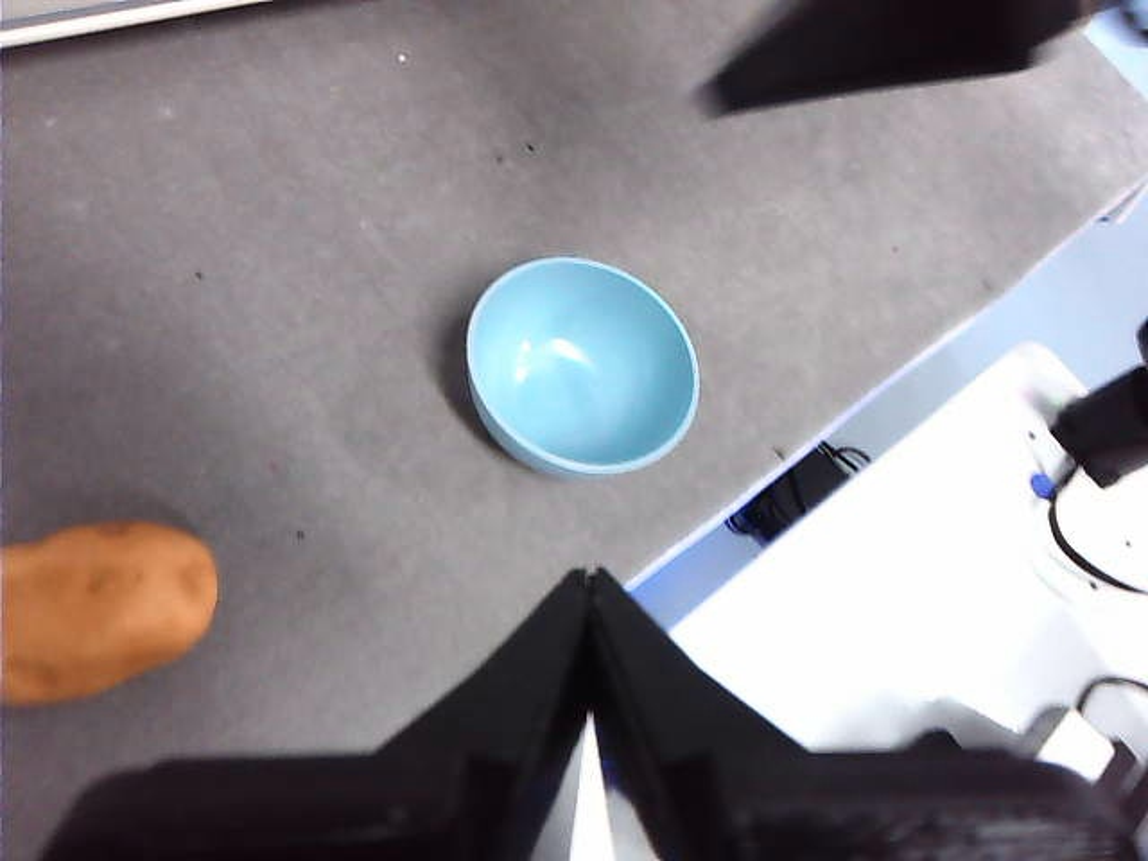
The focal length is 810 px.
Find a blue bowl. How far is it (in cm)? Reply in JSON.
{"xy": [580, 357], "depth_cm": 45.3}
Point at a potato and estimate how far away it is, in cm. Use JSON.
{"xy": [104, 600], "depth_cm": 29.7}
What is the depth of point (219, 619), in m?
0.35
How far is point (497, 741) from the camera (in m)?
0.08
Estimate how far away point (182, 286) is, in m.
0.41
